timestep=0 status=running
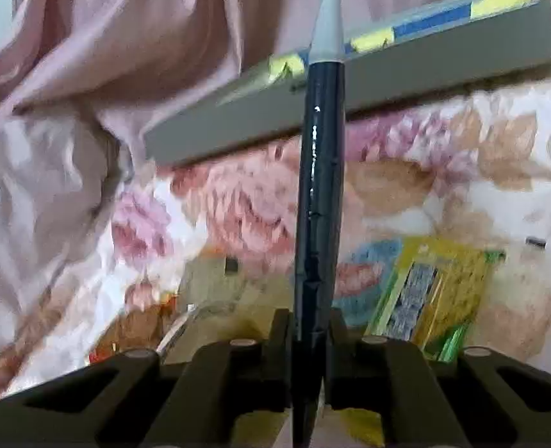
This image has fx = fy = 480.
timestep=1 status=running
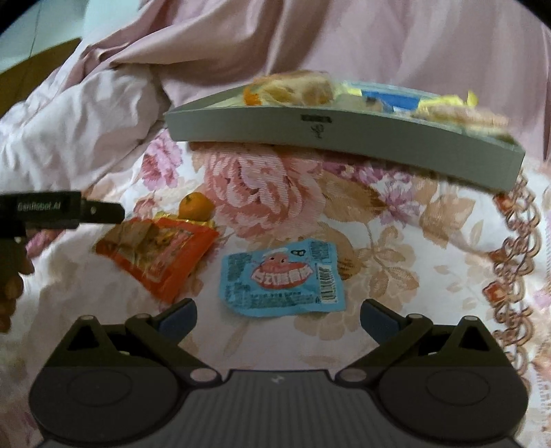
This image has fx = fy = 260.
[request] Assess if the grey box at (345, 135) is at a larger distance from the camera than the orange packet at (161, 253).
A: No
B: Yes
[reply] A
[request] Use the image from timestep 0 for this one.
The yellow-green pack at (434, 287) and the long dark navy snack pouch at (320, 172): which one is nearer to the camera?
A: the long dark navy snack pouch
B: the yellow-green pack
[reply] A
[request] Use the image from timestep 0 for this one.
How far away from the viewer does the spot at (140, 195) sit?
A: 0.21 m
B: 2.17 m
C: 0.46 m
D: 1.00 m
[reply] C
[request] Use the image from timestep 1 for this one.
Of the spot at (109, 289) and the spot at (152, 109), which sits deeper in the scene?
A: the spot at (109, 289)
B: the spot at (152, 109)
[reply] B
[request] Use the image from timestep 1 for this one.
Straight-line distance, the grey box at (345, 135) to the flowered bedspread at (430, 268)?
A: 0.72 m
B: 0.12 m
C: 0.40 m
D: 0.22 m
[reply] B
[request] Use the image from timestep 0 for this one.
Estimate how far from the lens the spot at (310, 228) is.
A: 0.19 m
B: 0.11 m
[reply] B
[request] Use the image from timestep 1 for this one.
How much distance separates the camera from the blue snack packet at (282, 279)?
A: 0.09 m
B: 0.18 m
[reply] B
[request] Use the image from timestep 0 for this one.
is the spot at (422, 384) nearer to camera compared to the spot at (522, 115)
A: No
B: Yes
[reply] B
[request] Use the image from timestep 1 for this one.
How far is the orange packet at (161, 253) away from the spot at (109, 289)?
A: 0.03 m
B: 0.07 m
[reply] B
